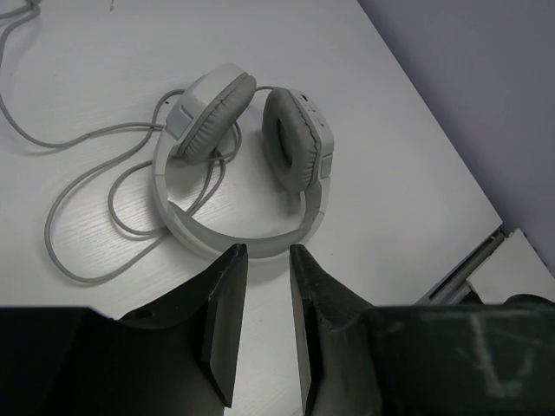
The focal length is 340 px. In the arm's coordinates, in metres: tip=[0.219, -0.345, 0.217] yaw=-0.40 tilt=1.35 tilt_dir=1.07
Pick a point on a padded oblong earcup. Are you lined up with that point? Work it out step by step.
Padded oblong earcup: pixel (291, 143)
Spot straight below the gripper: (186, 314)
Offset right in the image ≈ 0.080 m
Offset up in the image ≈ 0.170 m
Image right, in the arm's axes = (cos(yaw), sin(yaw)) = (cos(-0.40), sin(-0.40)) = (0.921, -0.389)
Image up, in the arm's axes = (-sin(yaw), cos(yaw)) = (0.389, 0.921)
Move = offset right × image right + offset up × image up = 0.080 × (0.921, -0.389) + 0.170 × (0.389, 0.921) = (0.140, 0.125) m
Goal = tip + move = (0.219, -0.345) + (0.140, 0.125) = (0.359, -0.220) m
Length of the move = √(0.140² + 0.125²) = 0.188 m
Lined up (within 0.02 m)? 0.188 ≥ 0.02, so no
